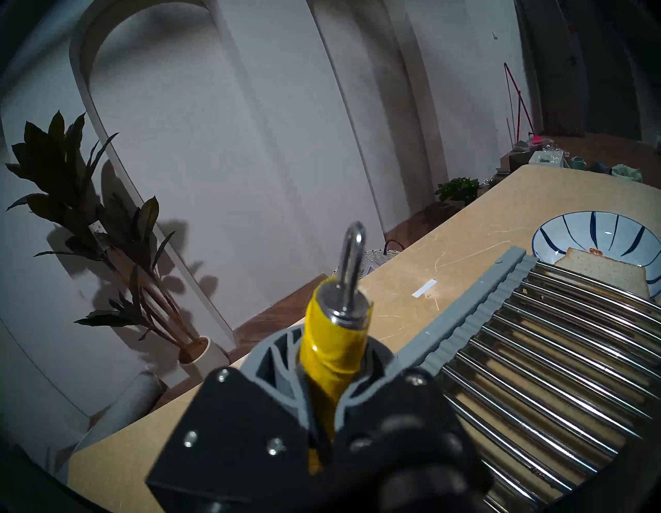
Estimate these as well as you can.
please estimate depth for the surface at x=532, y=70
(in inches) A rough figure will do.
105 inches
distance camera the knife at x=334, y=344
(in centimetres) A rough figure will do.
8 centimetres
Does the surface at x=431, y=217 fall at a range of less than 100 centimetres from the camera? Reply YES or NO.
NO
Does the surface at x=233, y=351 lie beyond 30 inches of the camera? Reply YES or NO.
YES
